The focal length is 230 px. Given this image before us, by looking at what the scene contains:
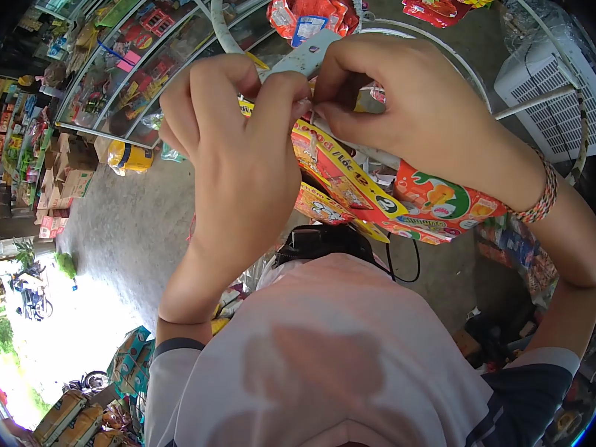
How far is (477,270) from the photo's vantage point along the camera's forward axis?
1.18m

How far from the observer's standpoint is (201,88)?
8.4 cm

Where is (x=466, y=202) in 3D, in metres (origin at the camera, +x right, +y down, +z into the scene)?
(0.124, -0.016, 0.136)

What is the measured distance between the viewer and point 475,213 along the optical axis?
13.8cm

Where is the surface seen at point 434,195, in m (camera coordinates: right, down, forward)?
(0.099, -0.021, 0.145)

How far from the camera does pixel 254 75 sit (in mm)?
104

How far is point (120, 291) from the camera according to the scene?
180.1 centimetres

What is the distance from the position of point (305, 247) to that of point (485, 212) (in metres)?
0.30

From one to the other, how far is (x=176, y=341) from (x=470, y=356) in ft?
4.96

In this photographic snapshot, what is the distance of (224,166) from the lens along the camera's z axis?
109 millimetres

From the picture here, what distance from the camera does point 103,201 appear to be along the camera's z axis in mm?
1717

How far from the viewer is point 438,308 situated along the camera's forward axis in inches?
51.58

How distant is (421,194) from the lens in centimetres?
14.9

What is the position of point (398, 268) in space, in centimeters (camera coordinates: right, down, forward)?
(62.2, 27.4, 129.9)
